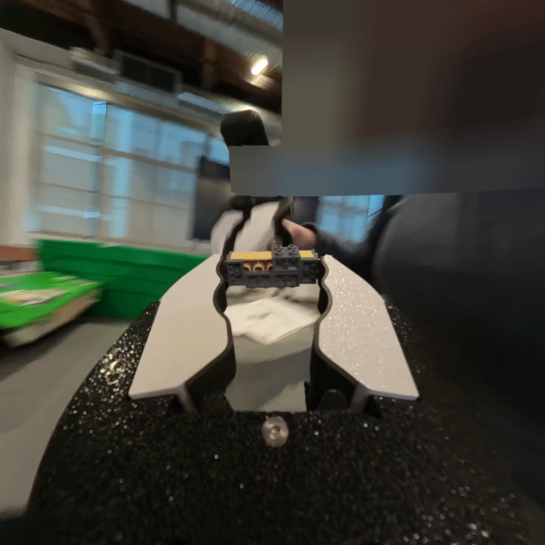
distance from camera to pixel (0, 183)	2.92 meters
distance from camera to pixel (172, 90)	2.89 meters
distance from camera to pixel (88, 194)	3.43 meters
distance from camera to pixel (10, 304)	0.23 meters
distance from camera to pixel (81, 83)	3.15 meters
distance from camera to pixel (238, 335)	0.41 meters
